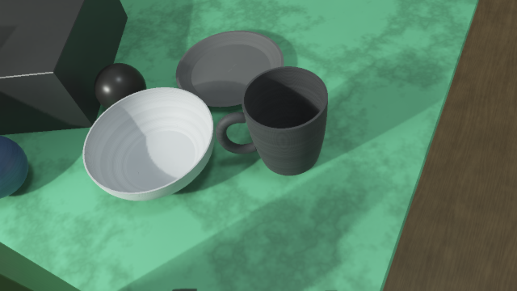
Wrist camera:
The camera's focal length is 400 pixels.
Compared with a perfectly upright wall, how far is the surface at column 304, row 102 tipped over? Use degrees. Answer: 5°
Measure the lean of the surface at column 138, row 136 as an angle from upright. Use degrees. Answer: 60°
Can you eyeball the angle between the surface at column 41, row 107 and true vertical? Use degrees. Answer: 0°
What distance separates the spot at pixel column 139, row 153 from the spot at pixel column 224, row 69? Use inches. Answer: 5.8 in
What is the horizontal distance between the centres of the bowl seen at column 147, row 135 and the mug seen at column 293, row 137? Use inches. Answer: 5.3 in
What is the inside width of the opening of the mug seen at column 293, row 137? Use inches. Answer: 2.8 in
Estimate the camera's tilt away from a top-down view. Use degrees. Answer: 37°
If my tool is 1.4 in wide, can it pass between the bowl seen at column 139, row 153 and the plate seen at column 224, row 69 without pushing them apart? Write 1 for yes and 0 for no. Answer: 0
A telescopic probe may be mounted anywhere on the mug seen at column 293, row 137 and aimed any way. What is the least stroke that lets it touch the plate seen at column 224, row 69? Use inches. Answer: 1.7 in
